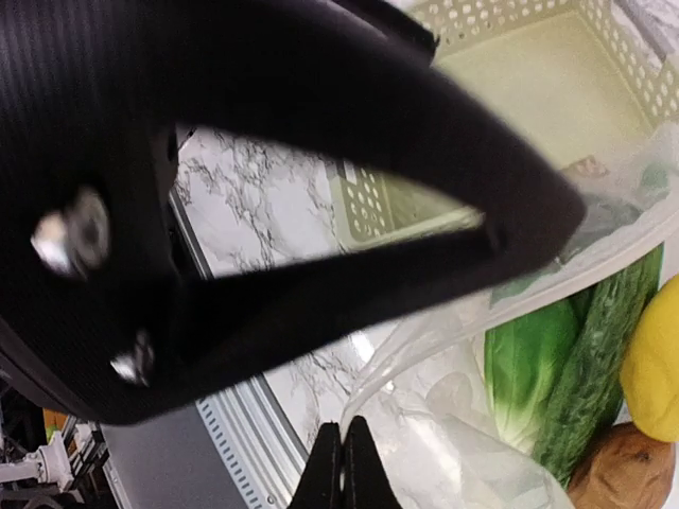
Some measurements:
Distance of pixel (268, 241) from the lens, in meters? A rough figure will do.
0.43m
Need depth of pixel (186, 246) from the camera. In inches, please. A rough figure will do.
21in
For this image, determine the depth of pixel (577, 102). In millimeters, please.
260mm
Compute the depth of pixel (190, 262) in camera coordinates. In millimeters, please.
510mm
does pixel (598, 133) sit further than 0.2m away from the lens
Yes
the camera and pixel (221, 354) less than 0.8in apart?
No
